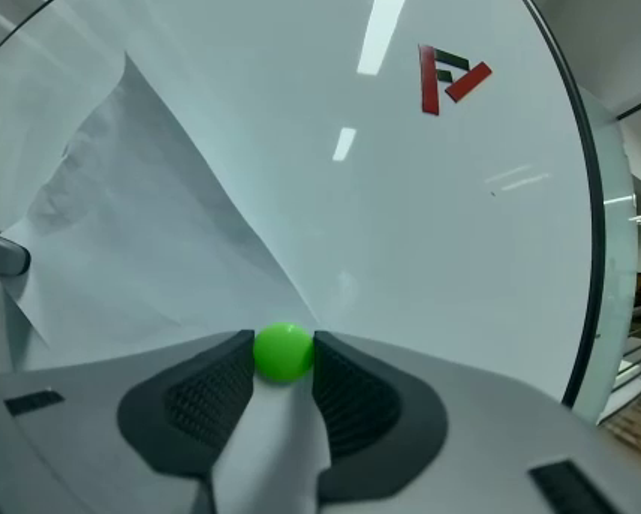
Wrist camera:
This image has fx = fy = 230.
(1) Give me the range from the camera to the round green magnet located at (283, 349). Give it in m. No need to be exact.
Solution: The camera is 0.11 m from the round green magnet located at (283, 349).
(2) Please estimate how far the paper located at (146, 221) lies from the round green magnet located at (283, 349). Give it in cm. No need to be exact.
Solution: It's about 10 cm.
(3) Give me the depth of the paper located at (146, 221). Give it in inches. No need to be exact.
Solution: Close to 4 in.
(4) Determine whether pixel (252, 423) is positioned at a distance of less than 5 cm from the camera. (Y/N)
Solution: N
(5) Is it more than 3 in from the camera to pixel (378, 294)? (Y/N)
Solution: Y
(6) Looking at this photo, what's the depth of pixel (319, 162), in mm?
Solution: Around 109 mm.
